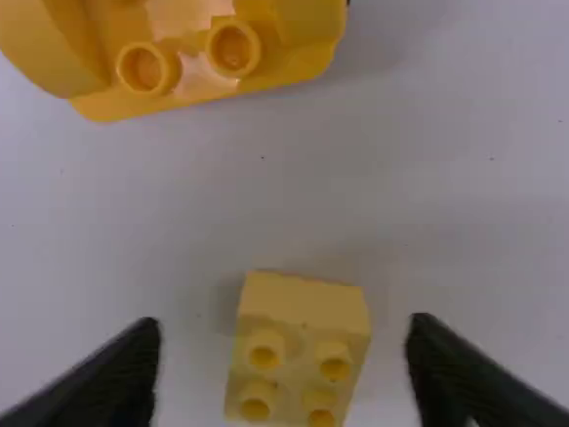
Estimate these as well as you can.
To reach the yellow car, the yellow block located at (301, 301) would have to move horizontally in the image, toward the left.
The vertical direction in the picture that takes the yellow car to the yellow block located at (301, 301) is down.
